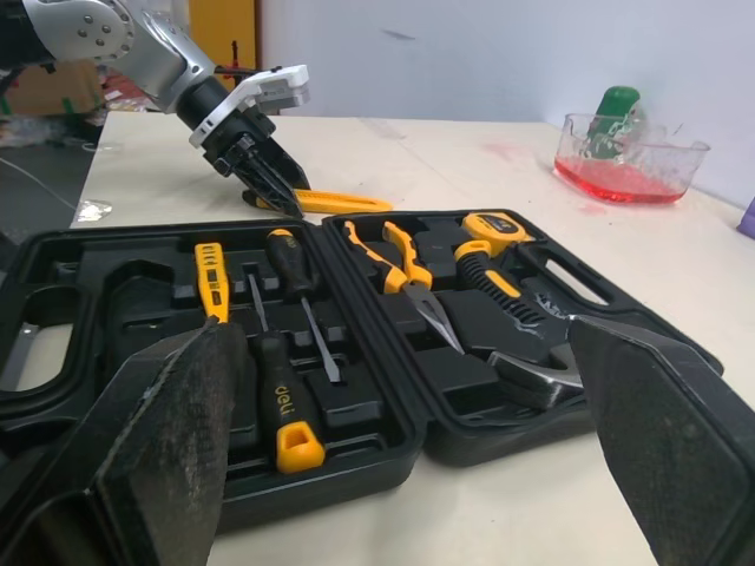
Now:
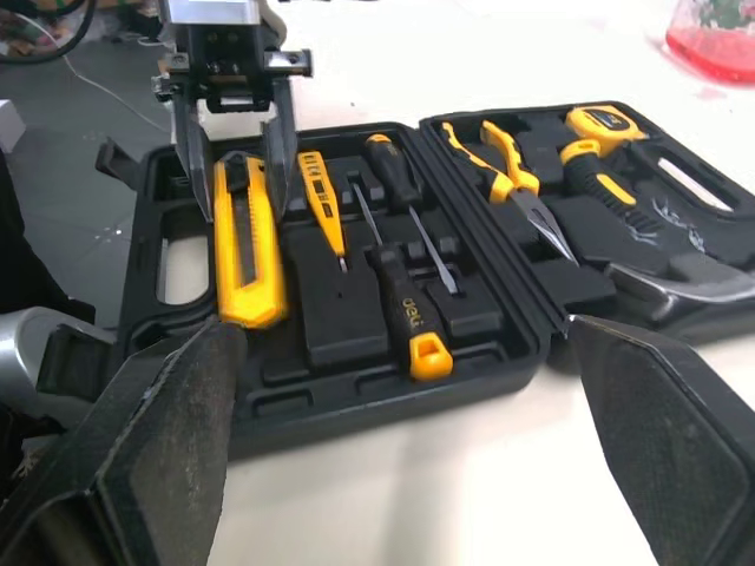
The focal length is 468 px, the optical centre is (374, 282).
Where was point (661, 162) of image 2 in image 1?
[547, 262]
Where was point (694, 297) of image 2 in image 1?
[572, 384]
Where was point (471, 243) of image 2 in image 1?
[357, 332]
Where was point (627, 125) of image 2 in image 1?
[515, 229]
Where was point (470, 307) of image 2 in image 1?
[349, 395]
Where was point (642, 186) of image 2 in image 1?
[527, 282]
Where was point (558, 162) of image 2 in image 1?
[452, 259]
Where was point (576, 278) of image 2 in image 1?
[459, 367]
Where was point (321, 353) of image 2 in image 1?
hidden
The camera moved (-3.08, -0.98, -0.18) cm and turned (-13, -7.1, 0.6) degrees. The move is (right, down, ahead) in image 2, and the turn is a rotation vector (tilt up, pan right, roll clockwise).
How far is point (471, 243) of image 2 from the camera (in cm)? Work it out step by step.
Same point in image 1: (357, 332)
Lens distortion: small
Without the rotation = (357, 332) rotated by (13, 7.1, -0.6) degrees = (415, 225)
Disparity in x = 415 - 471 = -56 px
Pixels from centre = 415 - 374 = 41 px
Depth = (focal length * move right - pixels from centre * move ahead) / disparity = (468 * (-3.08) - 41 * (-0.18)) / (-56) = (-1441.44 - (-7.38)) / (-56) = -1434.06 / (-56) = 25.6 cm
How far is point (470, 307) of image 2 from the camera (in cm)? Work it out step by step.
Same point in image 1: (349, 395)
Lens distortion: small
Without the rotation = (349, 395) rotated by (13, 7.1, -0.6) degrees = (408, 287)
Disparity in x = 408 - 470 = -62 px
Pixels from centre = 408 - 374 = 34 px
Depth = (focal length * move right - pixels from centre * move ahead) / disparity = (468 * (-3.08) - 34 * (-0.18)) / (-62) = (-1441.44 - (-6.12)) / (-62) = -1435.32 / (-62) = 23.2 cm
